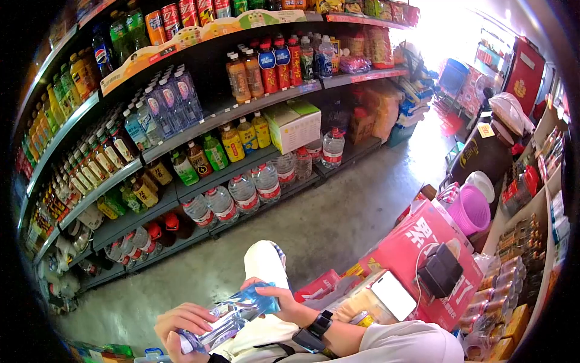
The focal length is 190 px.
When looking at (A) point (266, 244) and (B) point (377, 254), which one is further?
(A) point (266, 244)

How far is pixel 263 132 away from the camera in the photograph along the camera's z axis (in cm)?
97.2

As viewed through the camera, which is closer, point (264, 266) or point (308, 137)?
point (264, 266)

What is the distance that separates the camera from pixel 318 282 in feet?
2.520

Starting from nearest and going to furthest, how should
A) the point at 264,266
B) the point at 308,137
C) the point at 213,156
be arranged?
the point at 264,266 < the point at 213,156 < the point at 308,137

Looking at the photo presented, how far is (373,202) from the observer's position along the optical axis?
4.573 ft

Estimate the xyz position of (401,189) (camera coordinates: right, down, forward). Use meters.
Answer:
(0.968, 0.132, 1.455)

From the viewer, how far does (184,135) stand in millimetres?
696

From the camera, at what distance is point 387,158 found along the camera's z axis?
5.546 ft

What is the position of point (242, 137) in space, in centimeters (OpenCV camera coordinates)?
(-26.5, -19.1, 92.7)

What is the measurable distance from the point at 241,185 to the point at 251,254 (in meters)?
0.511

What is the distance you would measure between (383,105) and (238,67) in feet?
4.153

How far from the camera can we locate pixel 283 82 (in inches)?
29.98

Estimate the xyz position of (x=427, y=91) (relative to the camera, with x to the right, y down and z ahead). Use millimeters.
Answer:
(1228, -759, 1256)

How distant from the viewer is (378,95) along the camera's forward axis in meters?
1.358

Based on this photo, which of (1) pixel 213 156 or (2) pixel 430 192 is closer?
(1) pixel 213 156

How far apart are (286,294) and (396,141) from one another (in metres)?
1.926

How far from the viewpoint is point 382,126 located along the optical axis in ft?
5.010

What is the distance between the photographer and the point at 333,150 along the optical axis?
1295 millimetres

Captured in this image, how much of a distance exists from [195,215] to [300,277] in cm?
76.3

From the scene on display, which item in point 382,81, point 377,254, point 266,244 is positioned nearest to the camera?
point 377,254

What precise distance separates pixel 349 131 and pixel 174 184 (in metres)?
1.375

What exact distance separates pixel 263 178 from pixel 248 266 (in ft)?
1.949
